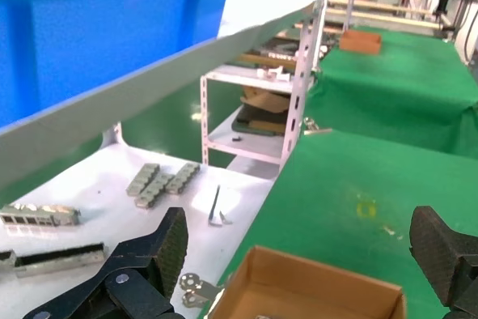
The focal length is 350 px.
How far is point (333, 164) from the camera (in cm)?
70.8
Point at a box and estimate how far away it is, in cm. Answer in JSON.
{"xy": [342, 307], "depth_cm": 42.8}
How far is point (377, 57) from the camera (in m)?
1.508
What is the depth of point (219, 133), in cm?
181.5
